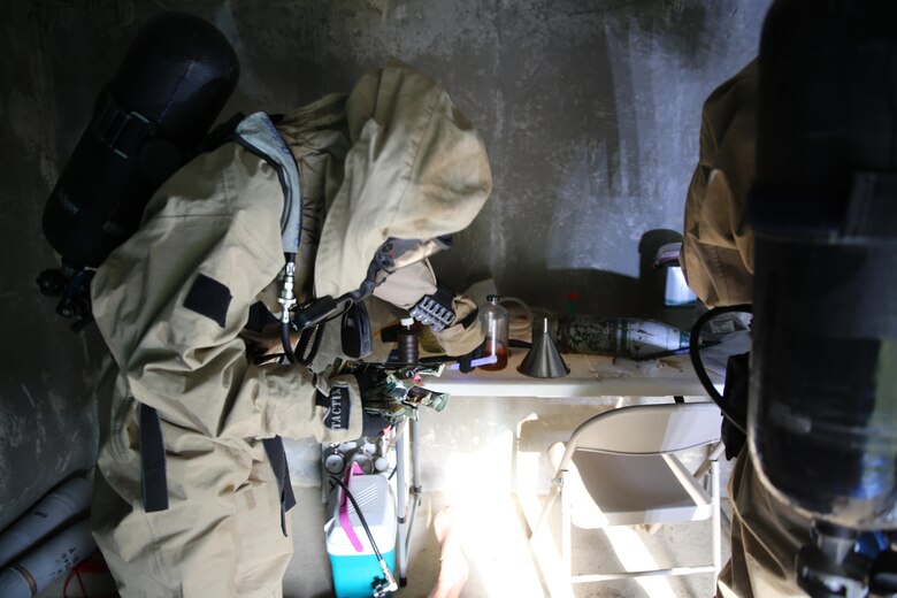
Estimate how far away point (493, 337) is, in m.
1.748
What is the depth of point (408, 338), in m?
1.606
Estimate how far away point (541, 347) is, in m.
1.589
